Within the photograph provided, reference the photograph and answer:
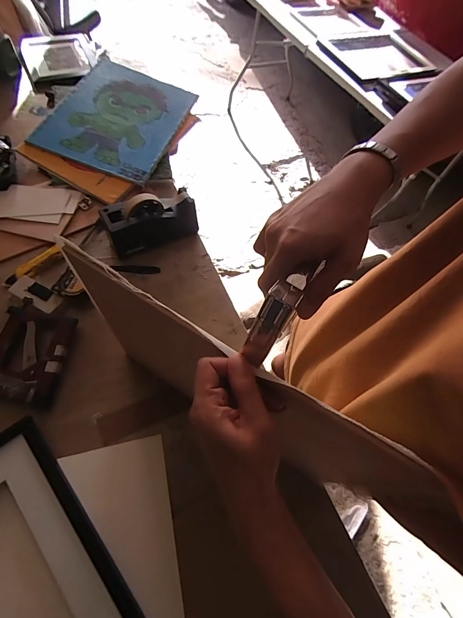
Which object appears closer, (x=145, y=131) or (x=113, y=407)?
(x=113, y=407)

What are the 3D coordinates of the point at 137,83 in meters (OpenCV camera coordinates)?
(-0.282, -0.677, 0.900)

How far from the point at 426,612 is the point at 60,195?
1.745 m

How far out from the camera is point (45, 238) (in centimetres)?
66.6

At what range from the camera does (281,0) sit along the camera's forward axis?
1555mm

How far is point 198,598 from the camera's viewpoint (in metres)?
0.432

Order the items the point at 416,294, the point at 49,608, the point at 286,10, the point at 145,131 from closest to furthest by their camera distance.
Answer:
the point at 416,294 < the point at 49,608 < the point at 145,131 < the point at 286,10

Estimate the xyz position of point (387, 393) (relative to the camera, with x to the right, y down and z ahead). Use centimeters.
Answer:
(14.5, 7.8, 27.7)

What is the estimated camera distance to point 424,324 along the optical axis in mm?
278

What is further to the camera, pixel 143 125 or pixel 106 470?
pixel 143 125

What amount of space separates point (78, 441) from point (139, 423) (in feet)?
0.328

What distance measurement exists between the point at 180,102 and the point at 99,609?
3.696 feet

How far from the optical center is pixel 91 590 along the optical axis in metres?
0.414

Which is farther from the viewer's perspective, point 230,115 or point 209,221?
point 230,115

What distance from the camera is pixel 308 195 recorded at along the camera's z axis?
10.36 inches

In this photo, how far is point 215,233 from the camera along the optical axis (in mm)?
1744

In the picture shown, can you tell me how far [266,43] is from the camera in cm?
209.0

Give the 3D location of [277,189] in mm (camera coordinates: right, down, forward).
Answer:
(300, -780, 1956)

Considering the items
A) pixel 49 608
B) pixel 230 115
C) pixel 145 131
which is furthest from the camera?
pixel 230 115

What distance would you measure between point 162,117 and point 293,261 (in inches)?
32.19

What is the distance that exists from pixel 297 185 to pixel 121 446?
1.961 metres

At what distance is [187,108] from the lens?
88.6cm

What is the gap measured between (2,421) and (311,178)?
2.130m
